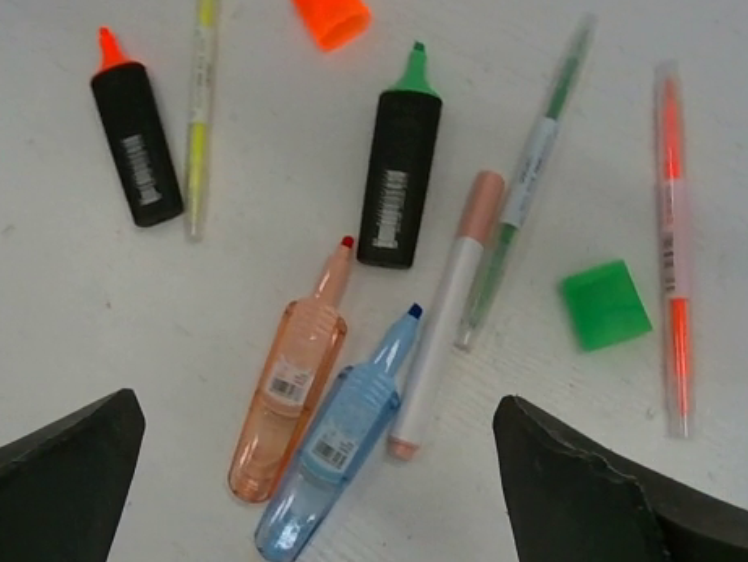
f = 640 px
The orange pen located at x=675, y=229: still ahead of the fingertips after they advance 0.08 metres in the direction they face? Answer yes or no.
Yes.
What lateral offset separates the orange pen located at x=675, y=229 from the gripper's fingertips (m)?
Right by 0.137 metres.
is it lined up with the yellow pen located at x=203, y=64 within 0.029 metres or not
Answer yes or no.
No.
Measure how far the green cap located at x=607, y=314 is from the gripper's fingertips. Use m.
About 0.146 metres.
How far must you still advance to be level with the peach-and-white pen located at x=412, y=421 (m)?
About 0.055 metres.
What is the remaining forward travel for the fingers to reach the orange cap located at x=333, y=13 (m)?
About 0.208 metres.
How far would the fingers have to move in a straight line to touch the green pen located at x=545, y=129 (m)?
About 0.178 metres.
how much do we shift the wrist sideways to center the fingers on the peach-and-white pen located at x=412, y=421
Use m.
Right by 0.034 metres.
